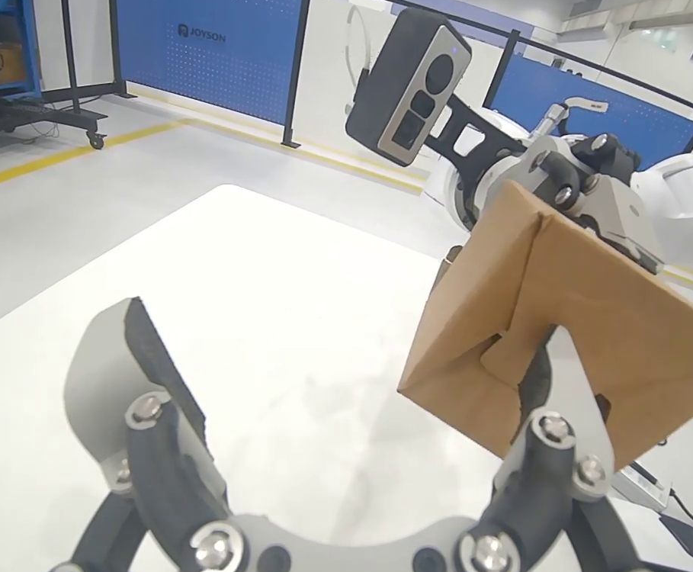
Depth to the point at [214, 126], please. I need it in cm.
308.6
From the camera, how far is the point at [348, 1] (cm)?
251.2
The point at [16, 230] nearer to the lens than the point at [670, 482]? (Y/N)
N
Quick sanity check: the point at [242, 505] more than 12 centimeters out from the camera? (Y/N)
Y
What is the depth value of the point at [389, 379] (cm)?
42.4
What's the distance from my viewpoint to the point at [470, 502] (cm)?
32.1
